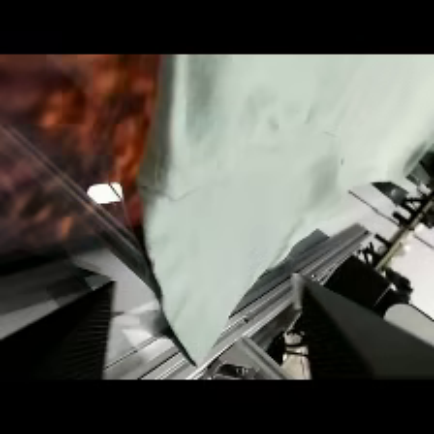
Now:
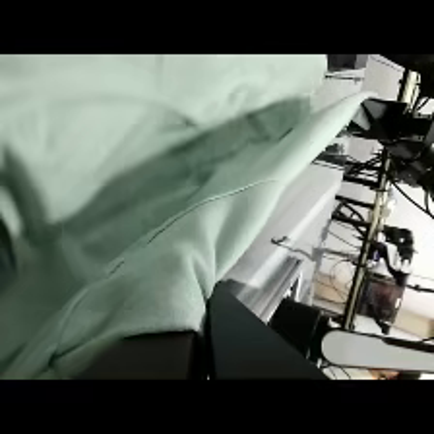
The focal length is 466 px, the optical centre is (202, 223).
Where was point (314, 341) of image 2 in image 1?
[374, 312]
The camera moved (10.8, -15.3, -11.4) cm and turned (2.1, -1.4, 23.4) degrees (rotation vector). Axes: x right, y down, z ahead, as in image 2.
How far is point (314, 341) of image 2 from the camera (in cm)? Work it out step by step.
In image 1: (374, 312)
Lens distortion: small
Without the rotation = (374, 312) rotated by (-2.1, 1.4, -23.4) degrees = (413, 251)
Shift in x = 413 - 314 = 99 px
Pixels from centre = 413 - 202 = 211 px
Depth = (focal length * move right - pixels from centre * move ahead) / shift = (466 * 10.8 - 211 * (-11.4)) / 99 = (5032.8 - (-2405.4)) / 99 = 7438.2 / 99 = 75.1 cm
